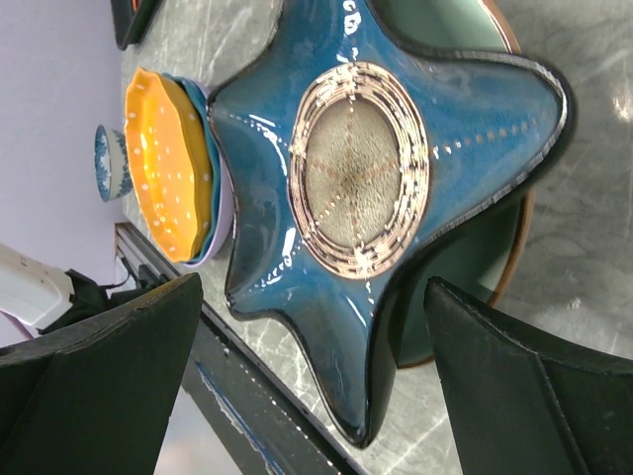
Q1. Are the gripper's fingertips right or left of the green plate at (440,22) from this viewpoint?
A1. Left

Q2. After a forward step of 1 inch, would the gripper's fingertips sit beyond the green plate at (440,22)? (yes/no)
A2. No

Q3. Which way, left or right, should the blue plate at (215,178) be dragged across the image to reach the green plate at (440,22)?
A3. Right

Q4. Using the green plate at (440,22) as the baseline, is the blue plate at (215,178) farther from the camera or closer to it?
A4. Farther

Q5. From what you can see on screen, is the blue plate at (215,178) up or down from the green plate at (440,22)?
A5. Down

